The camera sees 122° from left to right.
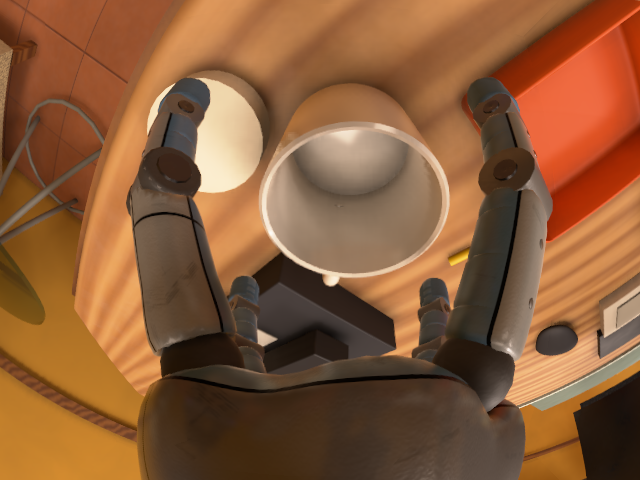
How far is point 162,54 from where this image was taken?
6.90 inches

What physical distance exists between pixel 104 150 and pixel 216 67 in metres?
0.173

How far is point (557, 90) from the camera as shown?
0.164 m

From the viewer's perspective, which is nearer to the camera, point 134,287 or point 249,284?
point 249,284

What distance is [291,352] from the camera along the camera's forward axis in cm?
30.4

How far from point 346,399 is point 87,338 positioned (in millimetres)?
1547

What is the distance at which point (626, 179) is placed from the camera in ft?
0.527

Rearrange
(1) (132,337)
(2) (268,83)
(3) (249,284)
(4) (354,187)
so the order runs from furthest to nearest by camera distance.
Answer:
(1) (132,337) → (4) (354,187) → (2) (268,83) → (3) (249,284)

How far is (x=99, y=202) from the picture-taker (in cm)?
27.3

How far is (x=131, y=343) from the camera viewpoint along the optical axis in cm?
51.2

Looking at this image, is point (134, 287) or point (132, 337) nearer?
point (134, 287)

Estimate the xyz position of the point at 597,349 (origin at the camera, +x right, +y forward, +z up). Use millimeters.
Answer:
(687, 484, -271)

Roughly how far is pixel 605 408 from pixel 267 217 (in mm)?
759

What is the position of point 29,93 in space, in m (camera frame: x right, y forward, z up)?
(-1.315, 0.786, 0.663)

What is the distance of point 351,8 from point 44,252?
5.477 feet

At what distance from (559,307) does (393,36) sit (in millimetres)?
447

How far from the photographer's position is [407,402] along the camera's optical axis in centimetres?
2.9

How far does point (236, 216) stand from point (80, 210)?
4.763ft

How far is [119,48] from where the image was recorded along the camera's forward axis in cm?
73.6

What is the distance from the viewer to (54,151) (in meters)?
1.000

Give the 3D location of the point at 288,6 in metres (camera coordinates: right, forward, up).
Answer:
(-0.020, 0.153, 0.151)

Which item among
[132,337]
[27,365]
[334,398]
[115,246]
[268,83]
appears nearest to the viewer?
[334,398]

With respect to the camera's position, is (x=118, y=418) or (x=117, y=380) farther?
(x=117, y=380)
